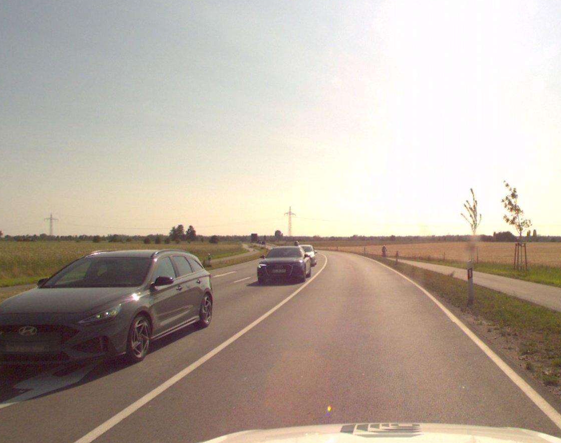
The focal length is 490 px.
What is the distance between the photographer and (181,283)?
8508 mm

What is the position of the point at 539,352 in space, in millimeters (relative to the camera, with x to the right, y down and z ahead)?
(3507, 1747, 5984)

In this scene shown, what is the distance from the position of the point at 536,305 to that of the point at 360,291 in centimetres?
520

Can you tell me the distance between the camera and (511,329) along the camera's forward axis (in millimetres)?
7615

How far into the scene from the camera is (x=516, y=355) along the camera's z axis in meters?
5.96

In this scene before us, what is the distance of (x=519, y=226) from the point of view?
29.4 metres

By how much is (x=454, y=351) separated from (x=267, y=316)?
4.82 m

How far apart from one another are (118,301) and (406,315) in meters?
5.53

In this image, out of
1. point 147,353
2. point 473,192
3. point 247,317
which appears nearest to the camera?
point 147,353

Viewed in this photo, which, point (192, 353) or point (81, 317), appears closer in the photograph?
point (81, 317)

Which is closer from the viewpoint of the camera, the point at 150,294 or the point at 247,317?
the point at 150,294

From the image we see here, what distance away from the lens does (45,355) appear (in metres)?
6.46

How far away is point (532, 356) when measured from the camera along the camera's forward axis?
578 centimetres

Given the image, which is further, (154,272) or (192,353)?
(154,272)

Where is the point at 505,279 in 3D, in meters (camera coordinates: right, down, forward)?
(10.31, 2.62, 20.63)

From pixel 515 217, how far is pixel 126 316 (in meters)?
27.8

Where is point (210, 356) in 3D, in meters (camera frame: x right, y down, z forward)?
(-0.88, 1.81, 6.83)

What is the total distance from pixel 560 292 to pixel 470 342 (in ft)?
32.8

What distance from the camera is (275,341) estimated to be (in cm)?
759

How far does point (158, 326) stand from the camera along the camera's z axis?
7433 mm

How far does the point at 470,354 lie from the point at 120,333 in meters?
4.49

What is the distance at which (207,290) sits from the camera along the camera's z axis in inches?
376

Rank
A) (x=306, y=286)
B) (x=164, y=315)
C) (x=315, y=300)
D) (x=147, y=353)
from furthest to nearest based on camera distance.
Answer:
(x=306, y=286)
(x=315, y=300)
(x=164, y=315)
(x=147, y=353)
